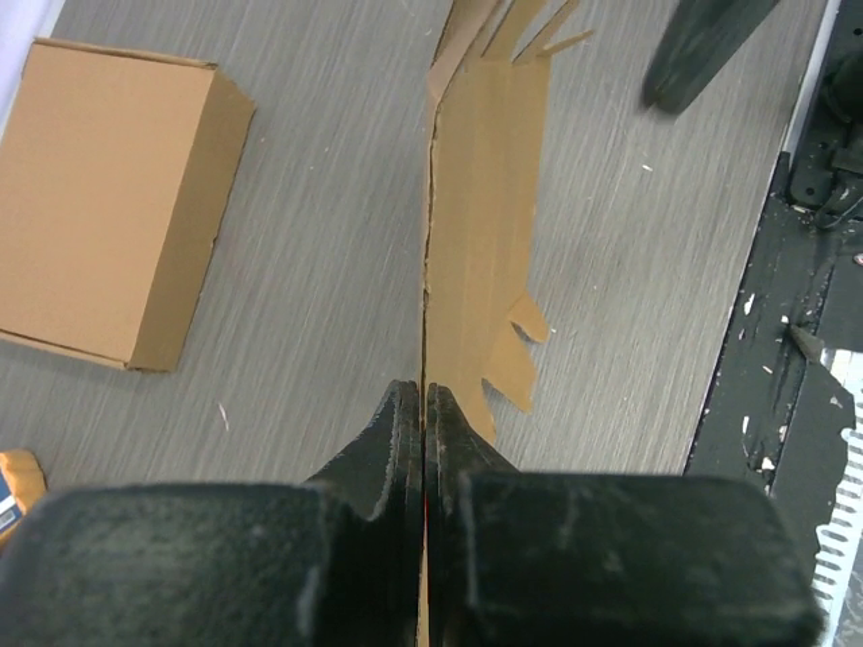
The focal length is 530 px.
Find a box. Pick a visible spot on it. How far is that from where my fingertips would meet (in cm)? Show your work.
Where the fingertips would meet: at (420, 391), depth ≈ 14.9 cm
Box: at (122, 147), depth ≈ 43.6 cm
Ahead = object depth − fingertip depth = 43.6 − 14.9 = 28.7 cm
Right of the fingertips ≈ -25.5 cm
Down from the fingertips ≈ -16.7 cm
Straight-line distance = √(ahead² + right² + down²) = √(28.7² + (-25.5)² + (-16.7)²) = 41.9 cm
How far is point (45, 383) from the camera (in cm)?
48.7
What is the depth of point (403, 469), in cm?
8.4
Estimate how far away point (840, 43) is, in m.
0.431
